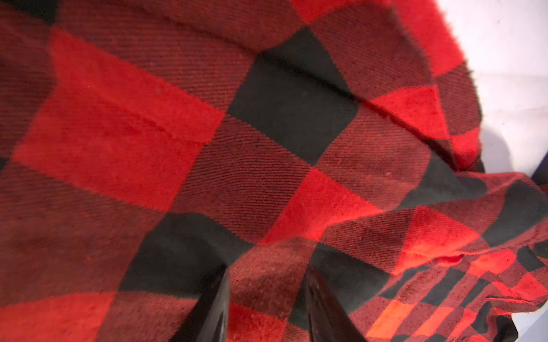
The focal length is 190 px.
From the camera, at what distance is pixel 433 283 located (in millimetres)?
153

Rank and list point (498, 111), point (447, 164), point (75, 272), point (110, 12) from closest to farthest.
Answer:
point (110, 12)
point (75, 272)
point (447, 164)
point (498, 111)

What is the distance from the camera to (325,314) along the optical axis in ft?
0.212

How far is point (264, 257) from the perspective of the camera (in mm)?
95

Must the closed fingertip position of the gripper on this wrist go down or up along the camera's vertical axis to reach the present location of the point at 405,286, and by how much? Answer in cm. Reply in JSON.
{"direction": "down", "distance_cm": 2.9}

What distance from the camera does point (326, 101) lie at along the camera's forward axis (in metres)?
0.071

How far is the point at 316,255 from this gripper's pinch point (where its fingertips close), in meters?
0.028

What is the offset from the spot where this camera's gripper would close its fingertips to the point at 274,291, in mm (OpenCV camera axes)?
(3, 8, 4)

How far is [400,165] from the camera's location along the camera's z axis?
0.280ft

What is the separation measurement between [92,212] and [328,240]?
10.2cm

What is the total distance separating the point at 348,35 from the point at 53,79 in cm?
8.5

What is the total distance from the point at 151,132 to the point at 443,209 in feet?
0.484

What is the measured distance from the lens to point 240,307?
0.095 meters

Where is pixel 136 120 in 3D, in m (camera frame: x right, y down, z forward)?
(-0.042, -0.014, 0.061)

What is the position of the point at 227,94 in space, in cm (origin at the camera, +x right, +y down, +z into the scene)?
(-1.4, -2.3, 6.3)

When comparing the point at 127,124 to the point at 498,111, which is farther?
the point at 498,111

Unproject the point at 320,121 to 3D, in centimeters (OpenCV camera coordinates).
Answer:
(1.9, -1.7, 7.4)

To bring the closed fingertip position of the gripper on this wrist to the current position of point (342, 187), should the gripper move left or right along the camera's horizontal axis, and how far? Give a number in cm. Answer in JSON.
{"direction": "right", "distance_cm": 3.3}

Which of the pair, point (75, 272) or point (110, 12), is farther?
point (75, 272)

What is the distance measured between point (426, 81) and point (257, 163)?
2.84 inches

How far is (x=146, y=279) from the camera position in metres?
0.079

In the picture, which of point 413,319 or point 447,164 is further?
point 413,319

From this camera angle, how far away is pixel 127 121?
0.198 feet

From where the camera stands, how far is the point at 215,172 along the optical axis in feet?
0.243

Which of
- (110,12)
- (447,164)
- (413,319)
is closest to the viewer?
(110,12)

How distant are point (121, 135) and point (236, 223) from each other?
1.97 inches
